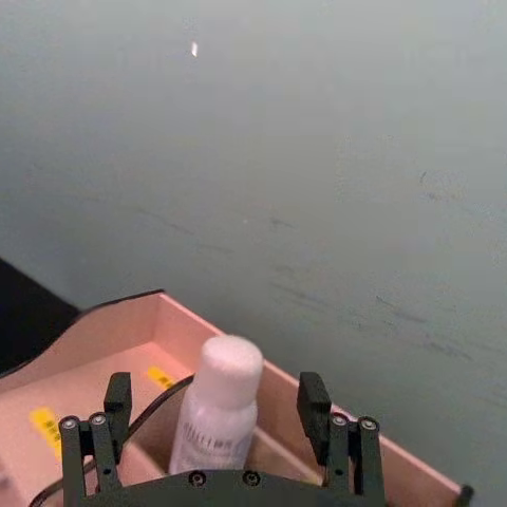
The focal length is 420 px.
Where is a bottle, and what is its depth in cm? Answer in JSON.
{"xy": [218, 411], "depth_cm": 22.1}
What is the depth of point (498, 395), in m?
0.305
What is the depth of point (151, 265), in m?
0.509
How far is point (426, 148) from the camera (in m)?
0.304
